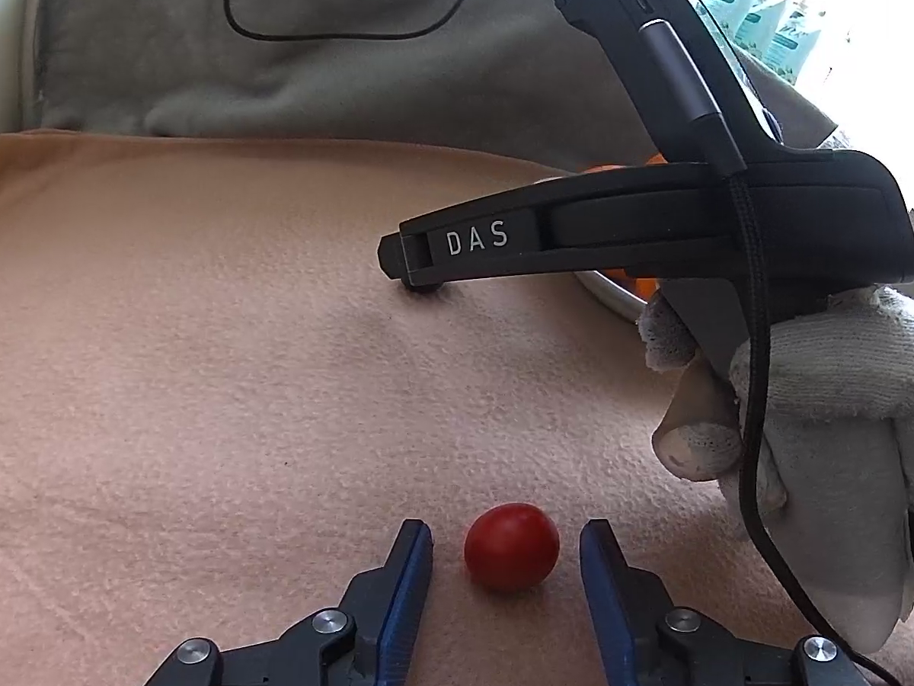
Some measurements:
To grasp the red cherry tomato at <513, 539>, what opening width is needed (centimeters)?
2.5cm

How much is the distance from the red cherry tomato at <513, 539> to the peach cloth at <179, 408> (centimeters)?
11.6cm

